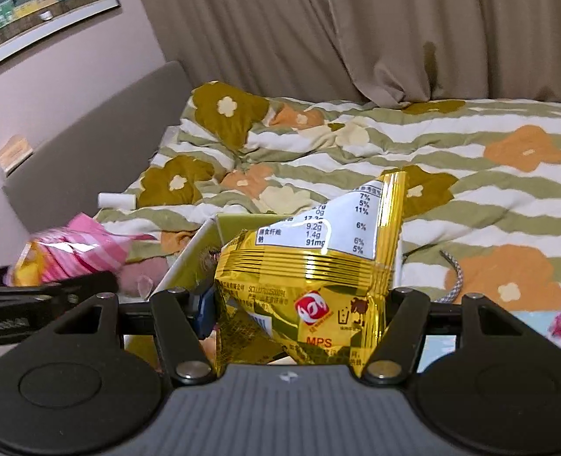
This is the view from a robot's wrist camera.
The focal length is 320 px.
Q: Can you tell how far the gold snack packet near 318,270 is from the camera (inches)? No need to be exact.
A: Approximately 4 in.
Q: Which is closer to the camera if you compare pixel 190,278 and pixel 338,78?
A: Going with pixel 190,278.
Q: Estimate the camera's range to pixel 127,43. Answer in inches. No need to be exact.
A: About 50 in.
Q: depth from camera for pixel 135,213
Answer in inches. No need to be exact.
A: 36 in.
Q: how far pixel 143,8 from pixel 114,207
Answer in inches. No need to be exact.
A: Somewhere around 44 in.
Q: Quick one: pixel 114,207 or pixel 143,8, which is farther out from the camera?
A: It would be pixel 143,8.
